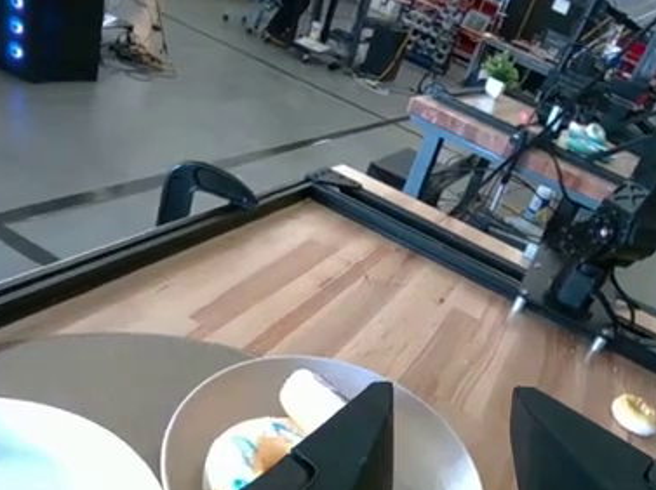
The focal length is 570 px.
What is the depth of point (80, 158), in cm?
267.9
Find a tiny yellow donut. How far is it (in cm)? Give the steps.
Position in the image: (635, 416)
Edges: (617, 398), (652, 433)
Size in the image = √((652 - 617)² + (433 - 398)²) = 49 px
Actual size ≈ 4.9 cm
Distance from the camera = focal length · actual size / size in the image = 570 · 4.9 / 49 = 57.0 cm
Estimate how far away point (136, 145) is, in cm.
303.2
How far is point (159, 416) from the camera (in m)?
0.372
